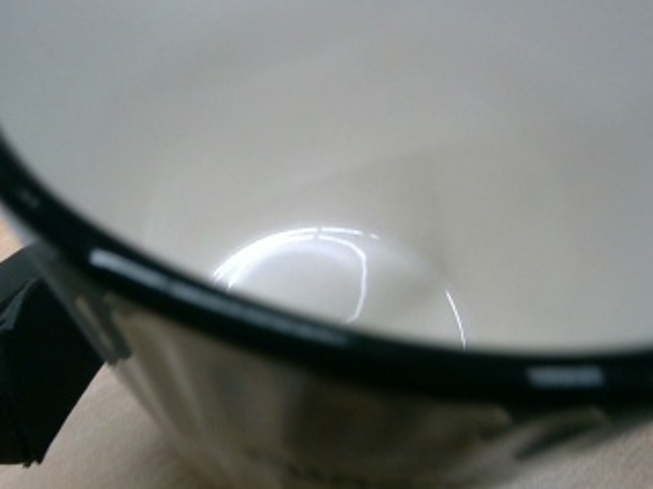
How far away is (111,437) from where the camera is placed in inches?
4.17

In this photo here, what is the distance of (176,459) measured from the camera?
0.104 meters

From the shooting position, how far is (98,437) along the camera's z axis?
0.346 ft

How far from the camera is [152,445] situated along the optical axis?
106mm
